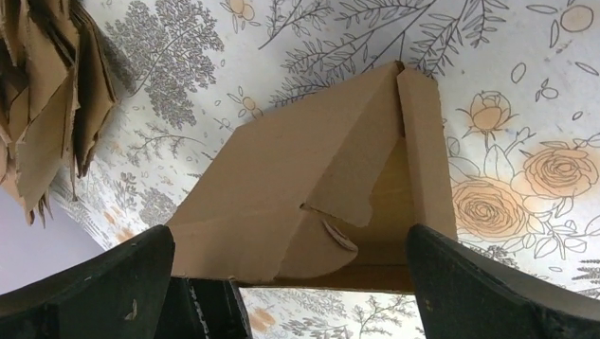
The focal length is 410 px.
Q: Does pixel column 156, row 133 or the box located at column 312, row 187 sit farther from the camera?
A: pixel column 156, row 133
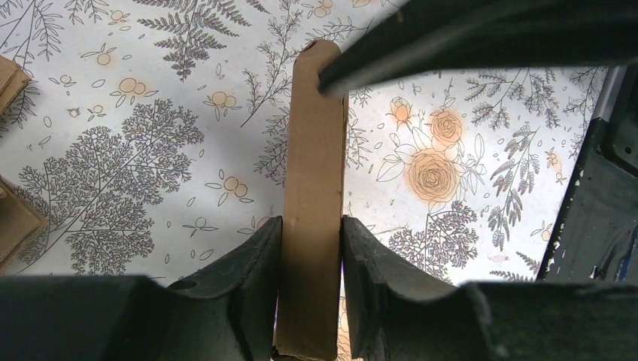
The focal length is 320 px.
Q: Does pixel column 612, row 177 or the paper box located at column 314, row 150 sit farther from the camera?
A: pixel column 612, row 177
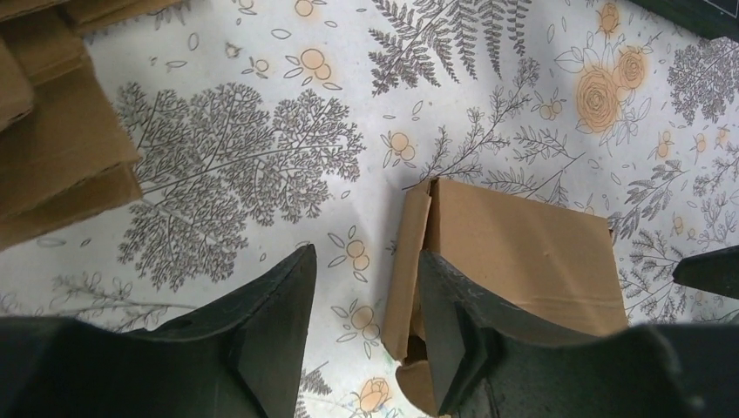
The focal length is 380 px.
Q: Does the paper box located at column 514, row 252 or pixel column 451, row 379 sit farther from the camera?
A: paper box located at column 514, row 252
